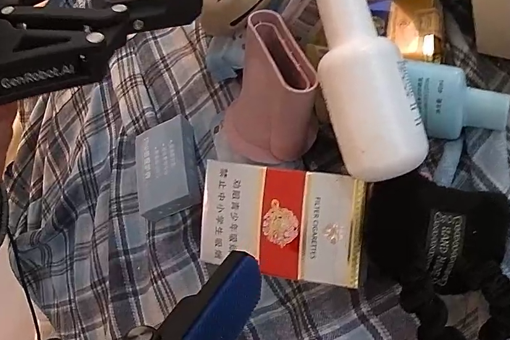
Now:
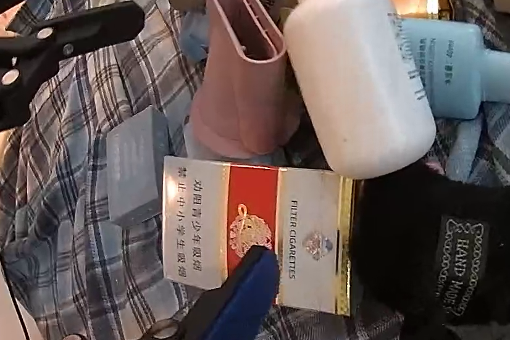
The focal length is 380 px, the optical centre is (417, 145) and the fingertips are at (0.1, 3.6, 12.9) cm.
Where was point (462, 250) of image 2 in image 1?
[445, 234]
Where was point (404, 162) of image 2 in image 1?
[404, 170]
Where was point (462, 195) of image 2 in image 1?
[446, 197]
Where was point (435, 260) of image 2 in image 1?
[425, 242]
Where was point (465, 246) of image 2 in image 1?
[448, 232]
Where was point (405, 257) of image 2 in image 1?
[404, 239]
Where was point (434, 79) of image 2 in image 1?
[428, 109]
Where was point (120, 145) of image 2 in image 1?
[149, 147]
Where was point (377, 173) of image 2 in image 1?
[384, 177]
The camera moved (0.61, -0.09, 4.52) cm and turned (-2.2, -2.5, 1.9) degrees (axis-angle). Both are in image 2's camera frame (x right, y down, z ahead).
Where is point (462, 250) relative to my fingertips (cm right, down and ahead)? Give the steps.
Match in image 1: (445, 234)
Lens distortion: small
Without the rotation = (445, 234) rotated by (2.2, 2.5, -1.9) degrees = (464, 218)
Parallax in y = 218 - 250 = -32 px
Pixels from centre = 218 - 145 = 73 px
Depth = (focal length * move down - pixels from centre * move ahead) / parallax = (380 * (-0.09) - 73 * 4.52) / (-32) = (-34.2 - 329.96) / (-32) = -364.16 / (-32) = 11.4 cm
Right of the camera = (x - centre x) * depth / focal length = (462 - 417) * 11.4 / 380 = 1.4 cm
Down from the camera = (y - centre y) * depth / focal length = (250 - 145) * 11.4 / 380 = 3.1 cm
From the fingertips = (right, down, depth) - fingertips = (1.4, 3.1, 11.4) - (0.1, 3.6, 12.9) = (1.3, -0.5, -1.5) cm
Between the fingers? yes
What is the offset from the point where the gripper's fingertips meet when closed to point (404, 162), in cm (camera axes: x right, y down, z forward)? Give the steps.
Match in image 1: (404, 170)
Lens distortion: small
Without the rotation = (404, 170) rotated by (2.2, 2.5, -1.9) degrees = (421, 156)
Parallax in x = 421 - 404 = 17 px
Pixels from centre = 421 - 417 = 4 px
Depth = (focal length * move right - pixels from centre * move ahead) / parallax = (380 * 0.61 - 4 * 4.52) / 17 = (231.8 - 18.08) / 17 = 213.72 / 17 = 12.6 cm
Right of the camera = (x - centre x) * depth / focal length = (404 - 417) * 12.6 / 380 = -0.4 cm
Down from the camera = (y - centre y) * depth / focal length = (162 - 145) * 12.6 / 380 = 0.6 cm
From the fingertips = (right, down, depth) - fingertips = (-0.4, 0.6, 12.6) - (0.1, 3.6, 12.9) = (-0.5, -3.0, -0.3) cm
Between the fingers? no
